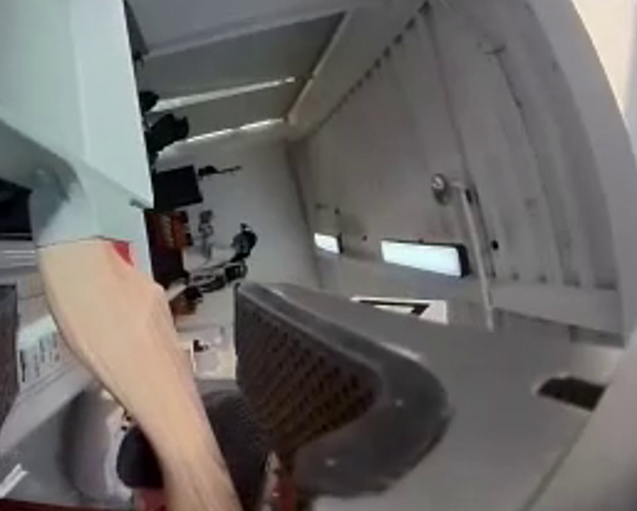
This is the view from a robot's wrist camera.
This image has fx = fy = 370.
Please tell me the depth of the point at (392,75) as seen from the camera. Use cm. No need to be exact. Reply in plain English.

Around 326 cm.

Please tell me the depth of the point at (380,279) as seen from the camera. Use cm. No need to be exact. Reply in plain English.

Around 477 cm.

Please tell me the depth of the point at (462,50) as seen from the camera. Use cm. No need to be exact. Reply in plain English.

Around 236 cm.

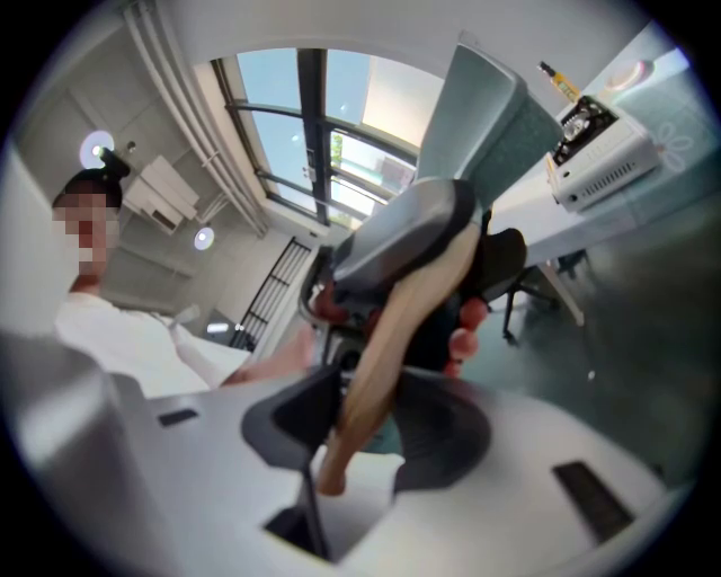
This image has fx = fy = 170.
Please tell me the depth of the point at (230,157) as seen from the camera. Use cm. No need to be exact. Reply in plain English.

Around 267 cm.

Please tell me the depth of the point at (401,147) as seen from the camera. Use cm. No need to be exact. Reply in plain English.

Around 162 cm.

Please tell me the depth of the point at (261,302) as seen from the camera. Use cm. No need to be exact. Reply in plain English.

Around 516 cm.

